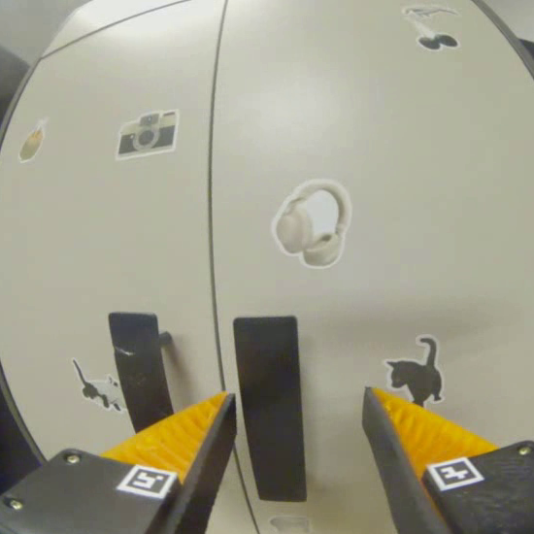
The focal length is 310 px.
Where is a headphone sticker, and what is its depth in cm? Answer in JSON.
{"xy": [306, 240], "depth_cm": 17.6}
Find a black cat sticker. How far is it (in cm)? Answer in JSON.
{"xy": [414, 374], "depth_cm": 17.0}
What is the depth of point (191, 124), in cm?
18.3
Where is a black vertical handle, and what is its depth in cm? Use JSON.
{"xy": [267, 337], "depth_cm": 14.1}
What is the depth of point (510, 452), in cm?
6.1
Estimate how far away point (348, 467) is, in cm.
17.5
